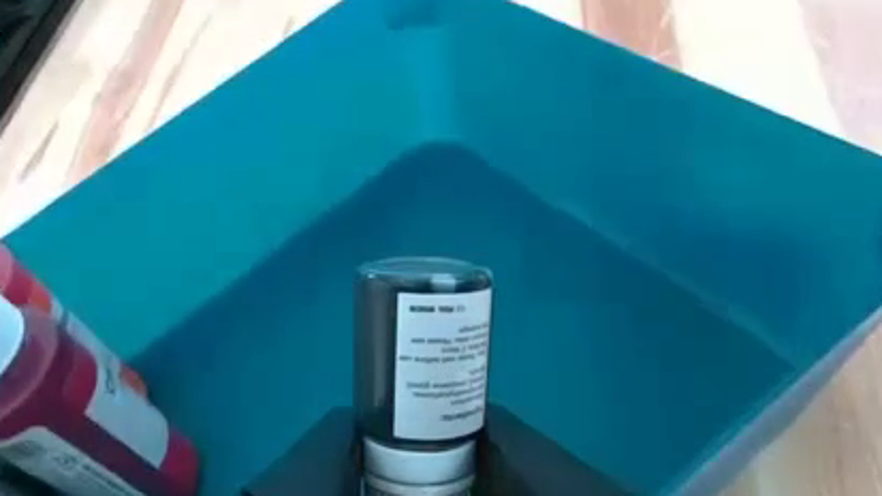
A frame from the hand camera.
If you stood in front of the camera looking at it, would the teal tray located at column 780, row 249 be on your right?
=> no
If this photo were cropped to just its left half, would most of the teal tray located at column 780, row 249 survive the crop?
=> no
